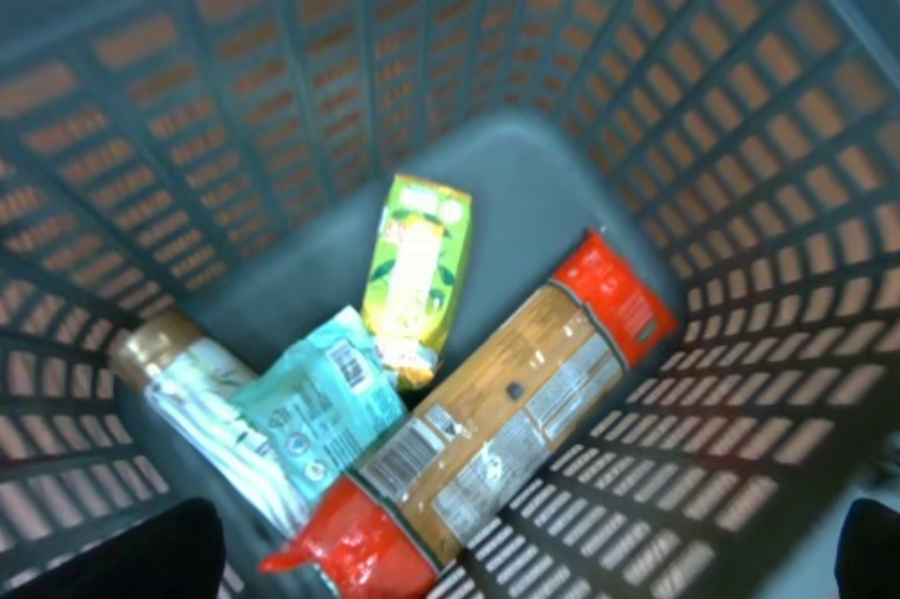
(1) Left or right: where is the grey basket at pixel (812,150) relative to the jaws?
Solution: Should be right.
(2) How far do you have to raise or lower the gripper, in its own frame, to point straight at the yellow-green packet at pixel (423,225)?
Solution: Move 0.038 metres down.
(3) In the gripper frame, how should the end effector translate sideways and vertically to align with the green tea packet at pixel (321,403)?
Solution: It's 0.114 metres left and 0.115 metres down.
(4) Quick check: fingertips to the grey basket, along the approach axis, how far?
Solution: The grey basket is 0.251 metres ahead.
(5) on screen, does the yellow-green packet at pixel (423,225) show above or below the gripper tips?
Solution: In the picture, the yellow-green packet at pixel (423,225) is above the gripper tips.
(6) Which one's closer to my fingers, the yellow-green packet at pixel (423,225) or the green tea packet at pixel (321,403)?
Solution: It's the green tea packet.
